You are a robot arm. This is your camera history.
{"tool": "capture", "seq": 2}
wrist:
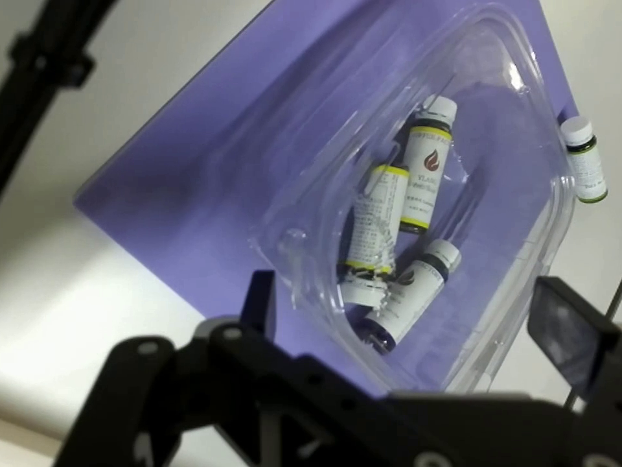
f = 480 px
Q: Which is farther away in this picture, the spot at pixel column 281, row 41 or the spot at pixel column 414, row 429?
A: The spot at pixel column 281, row 41.
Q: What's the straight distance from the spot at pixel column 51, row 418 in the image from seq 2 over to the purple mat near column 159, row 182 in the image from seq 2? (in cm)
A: 10.7 centimetres.
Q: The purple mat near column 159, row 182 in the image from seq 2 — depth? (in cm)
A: 21.0 centimetres.
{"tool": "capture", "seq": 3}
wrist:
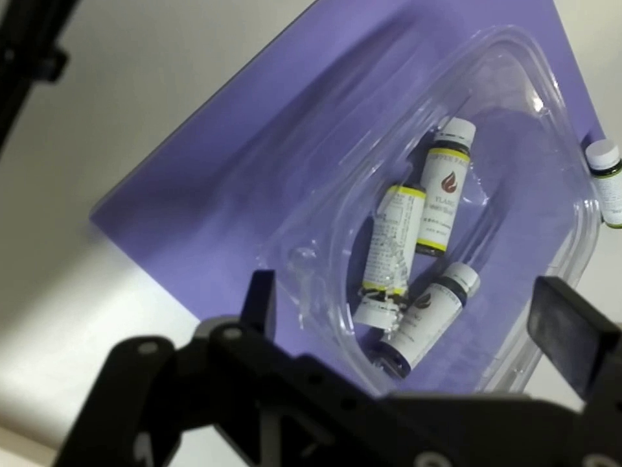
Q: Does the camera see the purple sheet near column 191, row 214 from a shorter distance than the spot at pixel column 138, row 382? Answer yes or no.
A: No.
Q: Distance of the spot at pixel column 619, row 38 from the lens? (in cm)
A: 40.3 centimetres.
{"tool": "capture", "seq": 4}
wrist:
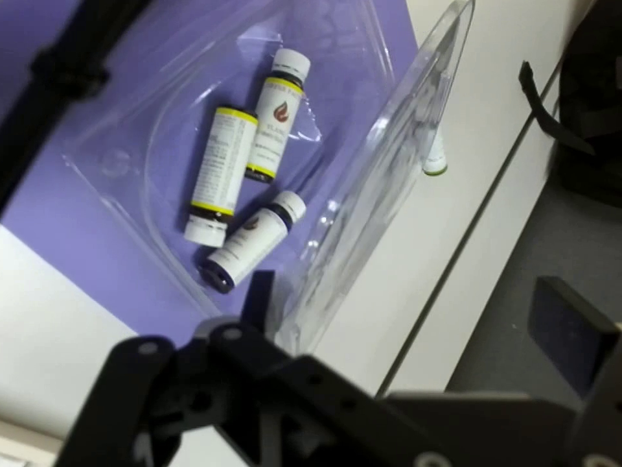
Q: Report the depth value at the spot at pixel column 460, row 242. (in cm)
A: 59.4 centimetres.
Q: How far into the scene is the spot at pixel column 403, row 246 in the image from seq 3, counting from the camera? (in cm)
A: 25.5 centimetres.
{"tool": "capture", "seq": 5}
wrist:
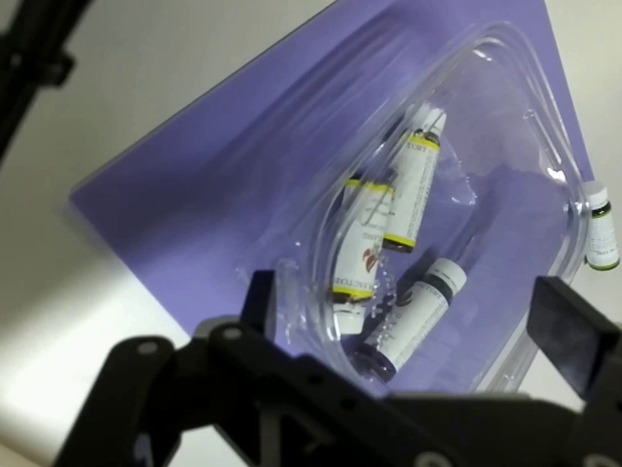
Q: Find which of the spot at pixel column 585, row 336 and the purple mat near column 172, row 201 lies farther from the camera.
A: The purple mat near column 172, row 201.
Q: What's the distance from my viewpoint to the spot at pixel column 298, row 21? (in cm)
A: 23.3 centimetres.
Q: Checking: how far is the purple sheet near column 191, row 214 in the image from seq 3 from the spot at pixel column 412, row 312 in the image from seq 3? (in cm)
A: 14.0 centimetres.
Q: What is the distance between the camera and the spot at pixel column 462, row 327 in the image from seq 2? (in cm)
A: 34.5 centimetres.
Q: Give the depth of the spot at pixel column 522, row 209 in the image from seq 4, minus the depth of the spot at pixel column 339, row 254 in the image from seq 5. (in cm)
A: 51.3 centimetres.
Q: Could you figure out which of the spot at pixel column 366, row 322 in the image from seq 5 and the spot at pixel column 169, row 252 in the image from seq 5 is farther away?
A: The spot at pixel column 366, row 322 in the image from seq 5.
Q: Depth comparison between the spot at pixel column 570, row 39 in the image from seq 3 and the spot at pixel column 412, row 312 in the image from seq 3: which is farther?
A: The spot at pixel column 570, row 39 in the image from seq 3.
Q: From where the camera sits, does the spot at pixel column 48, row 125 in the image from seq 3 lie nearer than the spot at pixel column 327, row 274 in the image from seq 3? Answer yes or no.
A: Yes.
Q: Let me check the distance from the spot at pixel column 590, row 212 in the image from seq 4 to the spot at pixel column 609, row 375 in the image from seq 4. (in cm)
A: 77.1 centimetres.
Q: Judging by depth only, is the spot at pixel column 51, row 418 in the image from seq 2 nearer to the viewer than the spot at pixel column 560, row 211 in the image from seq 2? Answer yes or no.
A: Yes.
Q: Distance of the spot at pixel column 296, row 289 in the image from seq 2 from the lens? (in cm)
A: 25.2 centimetres.
